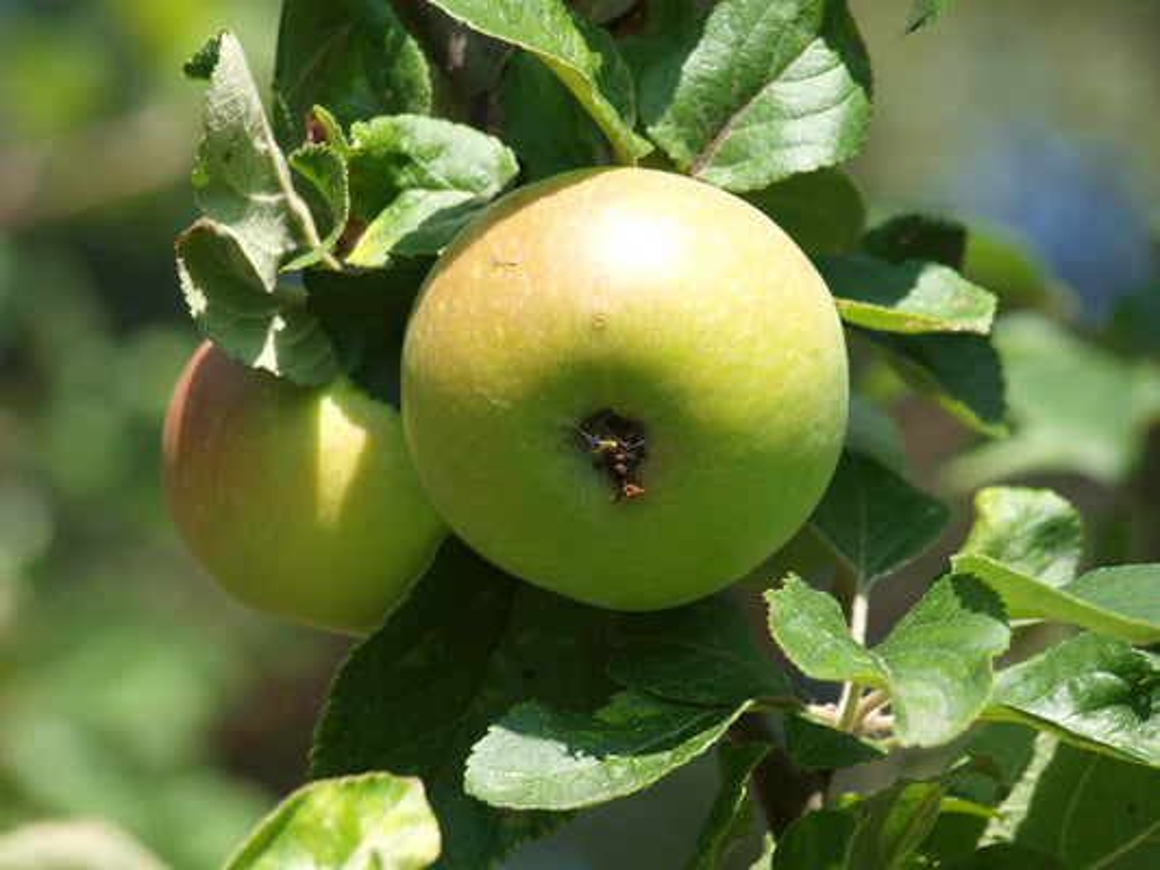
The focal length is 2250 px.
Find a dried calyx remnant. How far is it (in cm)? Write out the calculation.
Pixel: (614, 451)
Edges: (597, 412), (634, 496)
Size in the image = sqrt((634 - 597)**2 + (496 - 412)**2) = 92 px
Real size ~ 1.5 cm
Depth = focal length * real size / size in the image = 2250 * 1.5 / 92 = 36.7 cm
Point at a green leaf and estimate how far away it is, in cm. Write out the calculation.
Pixel: (588, 751)
Edges: (466, 775), (743, 712)
Size in the image = sqrt((743 - 466)**2 + (775 - 712)**2) = 284 px
Real size ~ 4.6 cm
Depth = focal length * real size / size in the image = 2250 * 4.6 / 284 = 36.4 cm
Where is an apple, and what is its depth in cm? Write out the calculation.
Pixel: (625, 386)
Edges: (412, 320), (838, 451)
Size in the image = sqrt((838 - 412)**2 + (451 - 320)**2) = 446 px
Real size ~ 7.3 cm
Depth = focal length * real size / size in the image = 2250 * 7.3 / 446 = 36.8 cm
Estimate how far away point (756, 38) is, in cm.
40.2
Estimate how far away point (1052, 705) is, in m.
0.369
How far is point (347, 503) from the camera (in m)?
0.418
